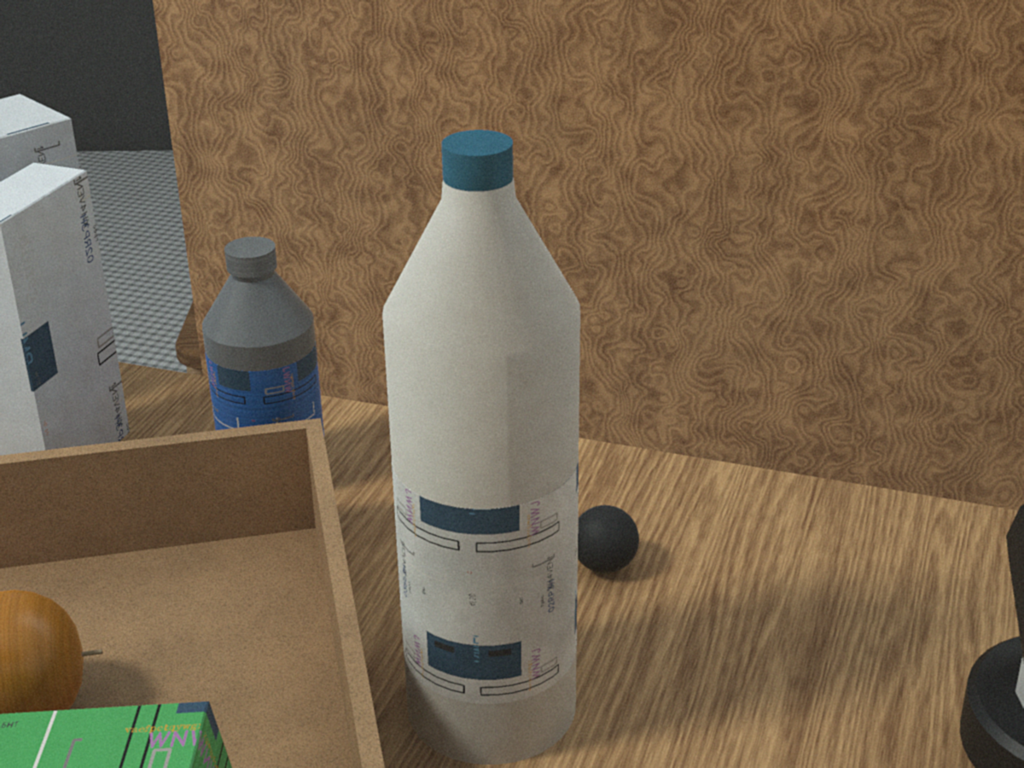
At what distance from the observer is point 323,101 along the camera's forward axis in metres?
1.24

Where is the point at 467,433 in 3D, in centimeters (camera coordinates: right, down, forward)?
(-1.9, 2.2, 65.1)

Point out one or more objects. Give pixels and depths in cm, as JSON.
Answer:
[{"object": "ball", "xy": [607, 538], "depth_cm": 85.7}, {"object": "bottle", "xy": [259, 344], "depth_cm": 88.9}]

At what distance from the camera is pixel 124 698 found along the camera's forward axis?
0.79m

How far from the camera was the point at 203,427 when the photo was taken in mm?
1028

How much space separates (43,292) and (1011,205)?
0.68 metres

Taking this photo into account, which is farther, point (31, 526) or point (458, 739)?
point (31, 526)

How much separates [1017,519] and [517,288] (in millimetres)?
287

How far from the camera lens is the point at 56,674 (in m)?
0.74

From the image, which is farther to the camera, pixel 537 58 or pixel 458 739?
pixel 537 58

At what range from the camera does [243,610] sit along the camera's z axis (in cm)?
85.1

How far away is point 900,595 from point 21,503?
0.51m

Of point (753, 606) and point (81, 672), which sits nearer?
point (81, 672)

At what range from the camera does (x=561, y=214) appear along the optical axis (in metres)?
1.22

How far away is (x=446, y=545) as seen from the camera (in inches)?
26.94

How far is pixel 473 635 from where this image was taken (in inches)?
27.83

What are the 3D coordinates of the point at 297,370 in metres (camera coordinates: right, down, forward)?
(-0.130, -0.008, 0.909)

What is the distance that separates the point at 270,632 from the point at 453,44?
21.22 inches
